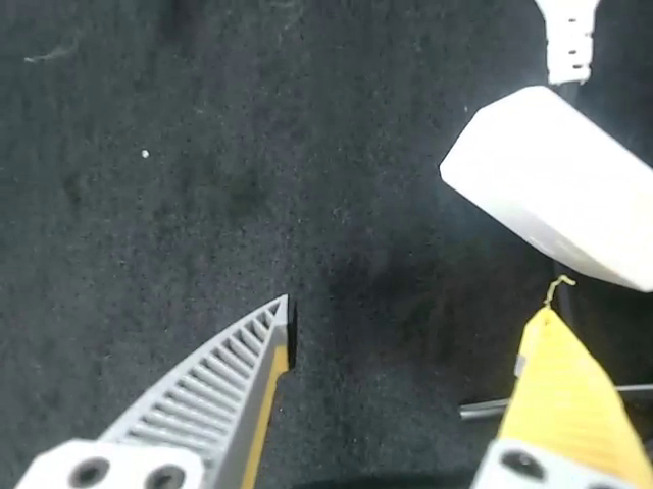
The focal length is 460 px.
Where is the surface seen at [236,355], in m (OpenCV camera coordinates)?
(-0.018, 0.027, 0.106)

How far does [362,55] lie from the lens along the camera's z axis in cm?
13.1

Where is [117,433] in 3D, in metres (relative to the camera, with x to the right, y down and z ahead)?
(-0.035, 0.034, 0.082)

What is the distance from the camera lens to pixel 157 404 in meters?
0.089

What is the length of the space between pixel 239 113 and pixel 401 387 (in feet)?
0.308

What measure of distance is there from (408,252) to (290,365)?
0.151 ft

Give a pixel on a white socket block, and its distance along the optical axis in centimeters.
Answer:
[555,189], 9.9 centimeters

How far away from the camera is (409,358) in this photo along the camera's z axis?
5.29 inches

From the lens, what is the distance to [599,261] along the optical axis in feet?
0.325

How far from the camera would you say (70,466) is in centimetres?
7.0

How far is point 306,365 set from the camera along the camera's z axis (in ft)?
0.460

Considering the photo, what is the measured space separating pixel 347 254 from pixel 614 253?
6.6 centimetres

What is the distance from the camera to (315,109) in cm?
13.4

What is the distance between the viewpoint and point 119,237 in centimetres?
14.9

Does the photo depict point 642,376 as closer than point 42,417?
Yes

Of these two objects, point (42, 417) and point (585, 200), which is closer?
point (585, 200)
